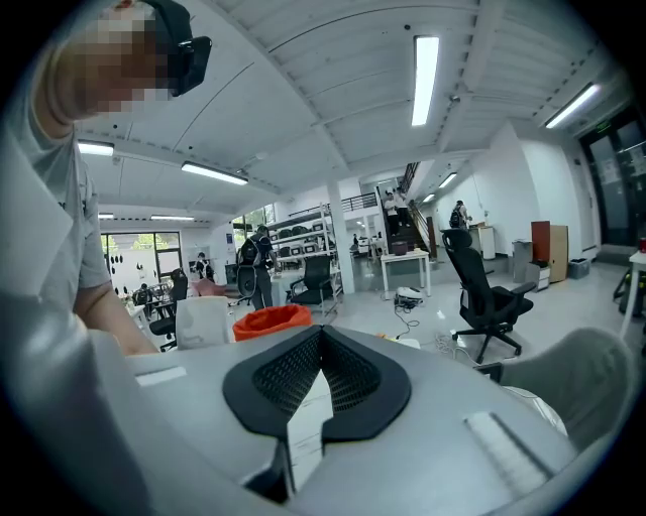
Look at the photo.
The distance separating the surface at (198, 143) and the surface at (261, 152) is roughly 1.01 m.
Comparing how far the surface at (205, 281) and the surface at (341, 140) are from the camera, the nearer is the surface at (341, 140).
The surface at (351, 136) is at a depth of 2.24 m.
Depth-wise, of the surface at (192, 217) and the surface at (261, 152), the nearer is the surface at (261, 152).
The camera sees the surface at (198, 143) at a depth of 1.58 m.
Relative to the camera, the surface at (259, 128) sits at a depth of 1.74 m.
